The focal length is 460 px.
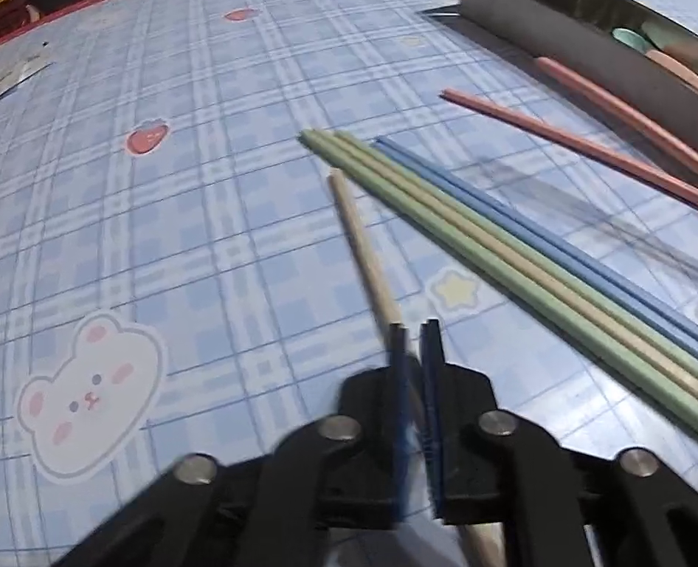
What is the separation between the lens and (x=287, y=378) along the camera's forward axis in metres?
0.139

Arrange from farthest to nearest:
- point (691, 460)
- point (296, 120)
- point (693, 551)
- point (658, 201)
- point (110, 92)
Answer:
point (110, 92), point (296, 120), point (658, 201), point (691, 460), point (693, 551)

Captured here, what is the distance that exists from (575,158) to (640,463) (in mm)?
164

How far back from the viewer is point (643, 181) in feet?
0.580

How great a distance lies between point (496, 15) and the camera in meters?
0.252

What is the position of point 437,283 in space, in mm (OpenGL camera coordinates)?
(30, 0, -155)

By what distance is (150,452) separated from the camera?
126 mm

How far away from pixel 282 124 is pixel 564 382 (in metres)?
0.170

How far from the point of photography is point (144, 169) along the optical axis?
0.201 m

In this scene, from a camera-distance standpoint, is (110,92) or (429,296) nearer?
(429,296)

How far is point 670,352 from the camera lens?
12.4 cm

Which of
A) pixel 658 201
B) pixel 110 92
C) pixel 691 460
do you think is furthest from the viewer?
pixel 110 92

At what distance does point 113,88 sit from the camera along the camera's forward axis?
253 mm

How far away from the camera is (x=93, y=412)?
133 mm

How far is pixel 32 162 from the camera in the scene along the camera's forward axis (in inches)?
8.48

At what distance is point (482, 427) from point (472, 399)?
0.041 ft

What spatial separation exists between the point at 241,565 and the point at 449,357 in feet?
0.328

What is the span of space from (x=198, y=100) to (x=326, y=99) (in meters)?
0.075

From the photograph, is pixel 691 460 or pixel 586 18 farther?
pixel 586 18

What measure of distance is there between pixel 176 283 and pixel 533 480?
0.138 m

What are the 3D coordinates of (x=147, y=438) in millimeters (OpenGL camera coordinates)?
(-65, -50, -129)

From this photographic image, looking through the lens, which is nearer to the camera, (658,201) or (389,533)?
(389,533)

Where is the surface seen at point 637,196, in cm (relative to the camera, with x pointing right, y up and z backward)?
(12.9, 3.7, -17.2)
